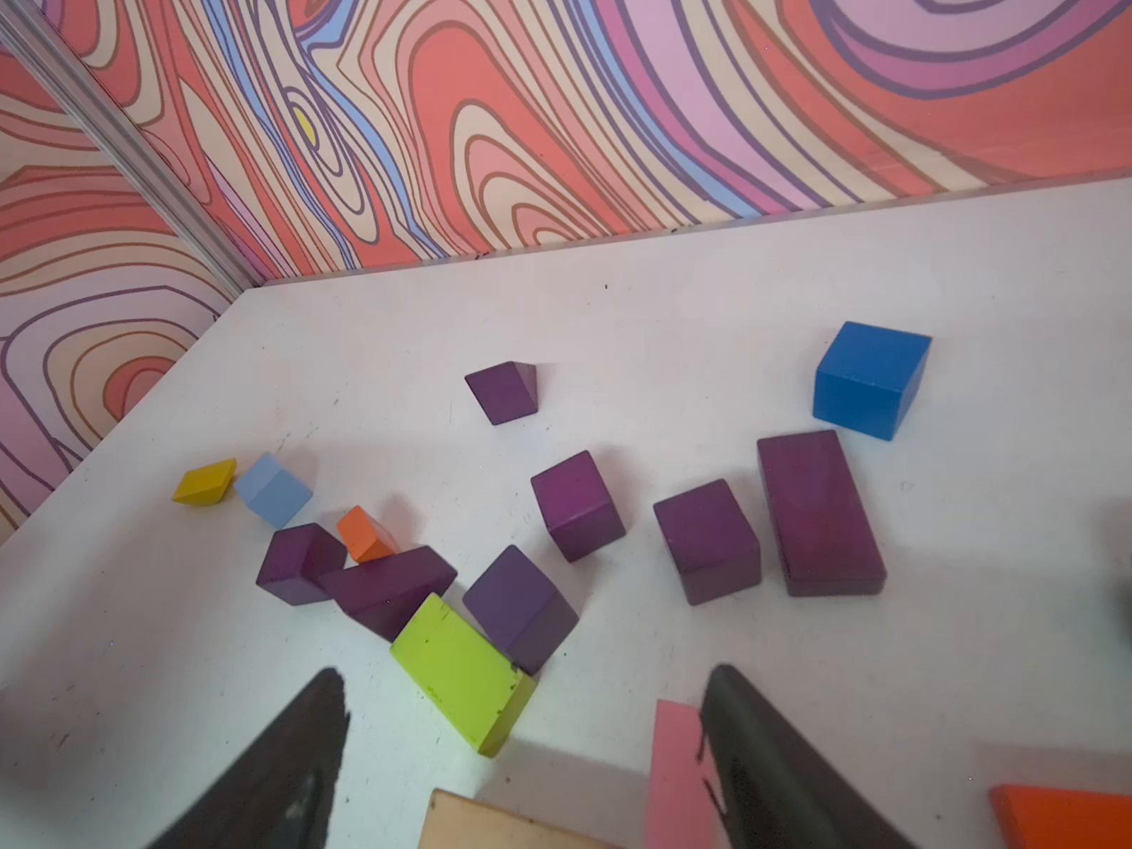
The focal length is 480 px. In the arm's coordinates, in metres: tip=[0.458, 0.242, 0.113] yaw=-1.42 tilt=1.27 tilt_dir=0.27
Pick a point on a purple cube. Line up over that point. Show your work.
Purple cube: pixel (518, 602)
Where the gripper would land: (630, 796)
Offset right in the image ≈ -0.029 m
Offset up in the image ≈ 0.055 m
Image right, in the arm's axes = (cos(yaw), sin(yaw)) = (cos(-1.42), sin(-1.42)) = (0.150, -0.989)
Image up, in the arm's axes = (-sin(yaw), cos(yaw)) = (0.989, 0.150)
Move = offset right · image right + offset up · image up = -0.029 · (0.150, -0.989) + 0.055 · (0.989, 0.150) = (0.050, 0.037) m
New position = tip + move = (0.458, 0.242) + (0.050, 0.037) = (0.508, 0.279) m
Distance to move = √(0.050² + 0.037²) = 0.062 m
Lined up to begin with (within 0.02 m)? 0.062 ≥ 0.02, so no
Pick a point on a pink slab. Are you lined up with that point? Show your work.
Pink slab: pixel (672, 772)
Where the gripper would land: (630, 796)
Offset right in the image ≈ 0.018 m
Offset up in the image ≈ 0.000 m
Image right, in the arm's axes = (cos(yaw), sin(yaw)) = (cos(-1.42), sin(-1.42)) = (0.150, -0.989)
Image up, in the arm's axes = (-sin(yaw), cos(yaw)) = (0.989, 0.150)
Move = offset right · image right + offset up · image up = 0.018 · (0.150, -0.989) + 0.000 · (0.989, 0.150) = (0.003, -0.018) m
New position = tip + move = (0.458, 0.242) + (0.003, -0.018) = (0.461, 0.224) m
Distance to move = √(0.003² + (-0.018)²) = 0.018 m
Lined up (within 0.02 m)? 0.018 < 0.02, so yes
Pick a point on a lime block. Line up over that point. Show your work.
Lime block: pixel (458, 673)
Where the gripper would land: (630, 796)
Offset right in the image ≈ -0.062 m
Offset up in the image ≈ 0.040 m
Image right, in the arm's axes = (cos(yaw), sin(yaw)) = (cos(-1.42), sin(-1.42)) = (0.150, -0.989)
Image up, in the arm's axes = (-sin(yaw), cos(yaw)) = (0.989, 0.150)
Move = offset right · image right + offset up · image up = -0.062 · (0.150, -0.989) + 0.040 · (0.989, 0.150) = (0.030, 0.067) m
New position = tip + move = (0.458, 0.242) + (0.030, 0.067) = (0.488, 0.309) m
Distance to move = √(0.030² + 0.067²) = 0.073 m
Lined up to begin with (within 0.02 m)? 0.073 ≥ 0.02, so no
